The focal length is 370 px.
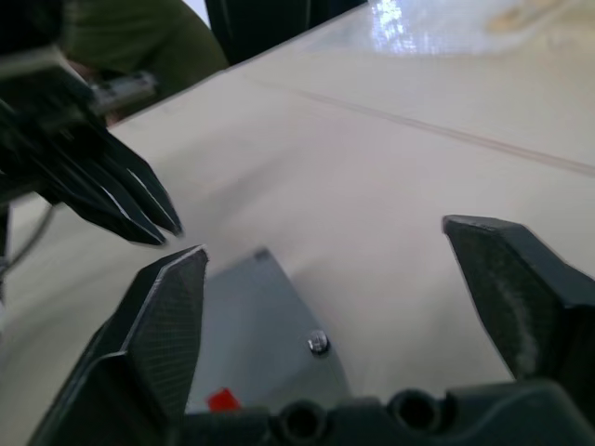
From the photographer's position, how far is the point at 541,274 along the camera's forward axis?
0.208 feet

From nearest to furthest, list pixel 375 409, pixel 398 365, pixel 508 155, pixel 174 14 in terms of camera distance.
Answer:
pixel 375 409 → pixel 398 365 → pixel 508 155 → pixel 174 14

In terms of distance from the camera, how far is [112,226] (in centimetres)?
13.7

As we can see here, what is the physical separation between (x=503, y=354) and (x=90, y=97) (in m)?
0.17

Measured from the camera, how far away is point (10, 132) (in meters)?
0.14

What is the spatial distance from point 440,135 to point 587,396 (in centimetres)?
25.8

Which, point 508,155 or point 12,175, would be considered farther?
point 508,155

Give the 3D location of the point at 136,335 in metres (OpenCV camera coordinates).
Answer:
(-0.028, 0.020, 0.063)

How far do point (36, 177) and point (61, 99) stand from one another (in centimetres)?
3.5

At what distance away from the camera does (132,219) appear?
0.441ft

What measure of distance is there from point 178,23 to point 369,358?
3.293 feet

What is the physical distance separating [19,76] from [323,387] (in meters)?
0.18

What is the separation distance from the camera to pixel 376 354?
153 millimetres

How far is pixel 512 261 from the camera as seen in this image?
0.230 ft

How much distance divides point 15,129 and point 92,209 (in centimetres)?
4.8

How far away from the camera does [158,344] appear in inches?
2.69

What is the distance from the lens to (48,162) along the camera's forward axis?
14.4 centimetres

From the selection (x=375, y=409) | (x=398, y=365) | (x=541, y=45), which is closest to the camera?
(x=375, y=409)

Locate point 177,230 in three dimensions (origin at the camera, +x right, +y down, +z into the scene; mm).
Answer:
(-48, 3, 143)

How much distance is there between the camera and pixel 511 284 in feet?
0.23

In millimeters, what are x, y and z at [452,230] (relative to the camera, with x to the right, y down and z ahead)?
(43, 2, 101)

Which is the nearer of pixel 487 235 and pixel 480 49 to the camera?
pixel 487 235

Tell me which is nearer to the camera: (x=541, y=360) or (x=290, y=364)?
(x=541, y=360)
